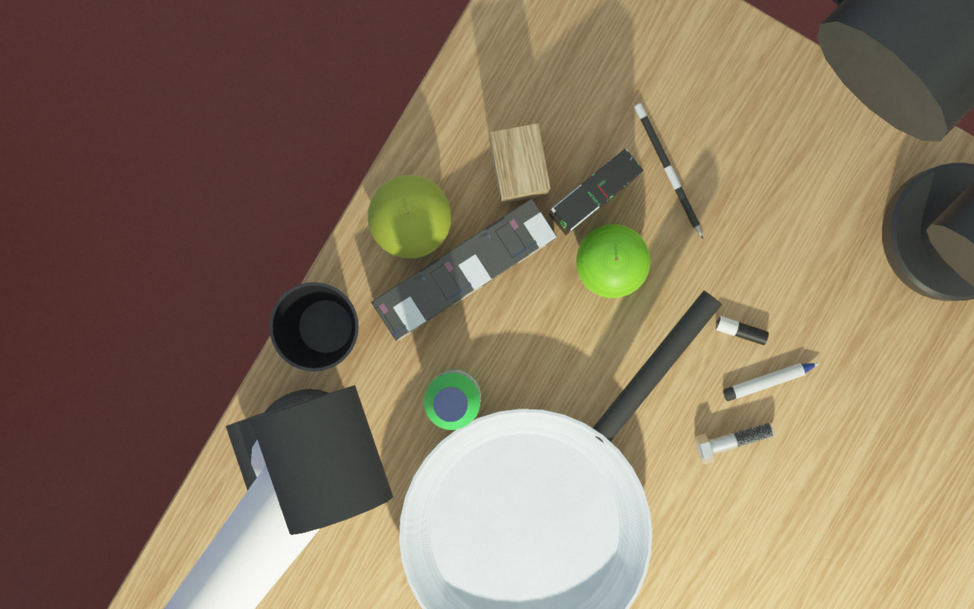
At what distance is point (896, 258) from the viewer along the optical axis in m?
1.228

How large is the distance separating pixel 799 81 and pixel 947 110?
0.533m

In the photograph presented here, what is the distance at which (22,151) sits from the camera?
1872 millimetres

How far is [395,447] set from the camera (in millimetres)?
1256

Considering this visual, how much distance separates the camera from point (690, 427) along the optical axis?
4.123ft

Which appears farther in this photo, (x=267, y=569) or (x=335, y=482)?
(x=267, y=569)

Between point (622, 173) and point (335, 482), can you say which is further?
point (622, 173)

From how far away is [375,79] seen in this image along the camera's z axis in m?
1.874

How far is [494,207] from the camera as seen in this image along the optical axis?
1.260 meters

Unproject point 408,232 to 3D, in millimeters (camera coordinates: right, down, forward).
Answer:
(-73, -67, 1188)

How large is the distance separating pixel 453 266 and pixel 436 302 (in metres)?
0.039

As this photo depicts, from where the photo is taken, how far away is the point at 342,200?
1.871 m

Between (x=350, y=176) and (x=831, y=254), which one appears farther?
(x=350, y=176)

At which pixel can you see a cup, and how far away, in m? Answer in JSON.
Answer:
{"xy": [313, 326], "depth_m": 1.254}

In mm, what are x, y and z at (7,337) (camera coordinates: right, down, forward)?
(-702, 48, 1869)

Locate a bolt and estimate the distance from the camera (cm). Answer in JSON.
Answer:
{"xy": [730, 441], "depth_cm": 123.6}

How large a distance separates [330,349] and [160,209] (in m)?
0.722

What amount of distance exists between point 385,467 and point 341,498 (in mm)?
437

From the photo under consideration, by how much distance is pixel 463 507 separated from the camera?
1.251m
